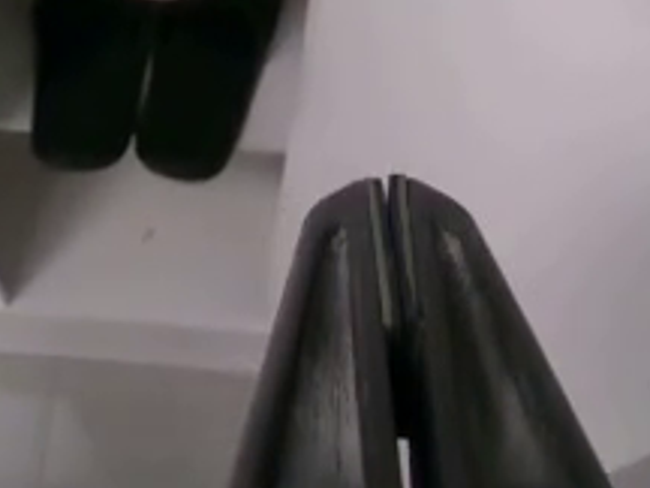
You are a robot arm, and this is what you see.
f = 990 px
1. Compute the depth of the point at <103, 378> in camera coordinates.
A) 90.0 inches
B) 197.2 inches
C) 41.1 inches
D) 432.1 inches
C
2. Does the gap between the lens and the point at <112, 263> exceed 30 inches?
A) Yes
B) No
A
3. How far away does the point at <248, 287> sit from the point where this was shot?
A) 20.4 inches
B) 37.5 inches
B
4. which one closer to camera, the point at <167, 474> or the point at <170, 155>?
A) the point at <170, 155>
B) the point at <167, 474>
A
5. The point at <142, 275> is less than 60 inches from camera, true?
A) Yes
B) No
A
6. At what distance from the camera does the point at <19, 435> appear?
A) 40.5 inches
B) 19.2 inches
A
